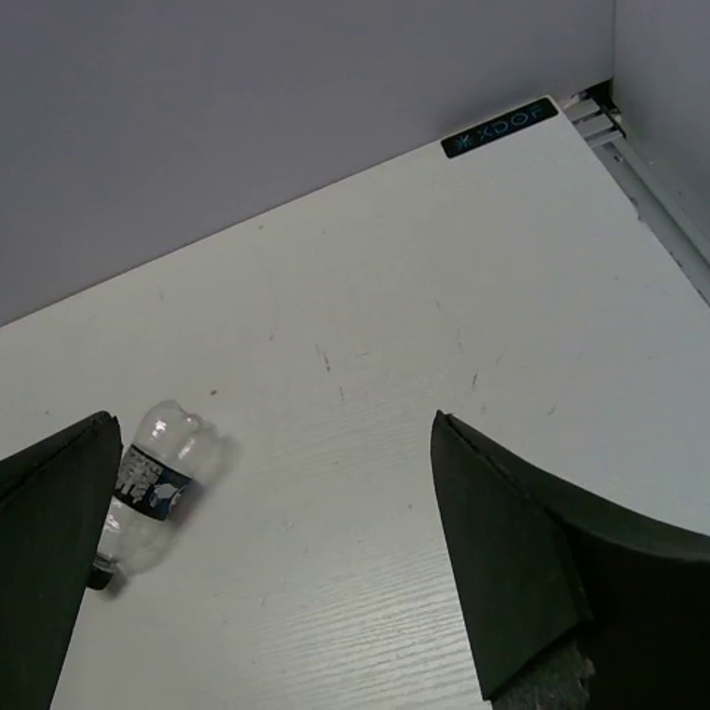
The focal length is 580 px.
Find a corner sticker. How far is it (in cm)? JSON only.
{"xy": [497, 129], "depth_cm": 57.1}
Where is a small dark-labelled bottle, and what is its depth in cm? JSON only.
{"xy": [156, 485], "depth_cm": 44.4}
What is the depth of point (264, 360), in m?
0.533
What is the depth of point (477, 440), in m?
0.122
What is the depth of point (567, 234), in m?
0.474
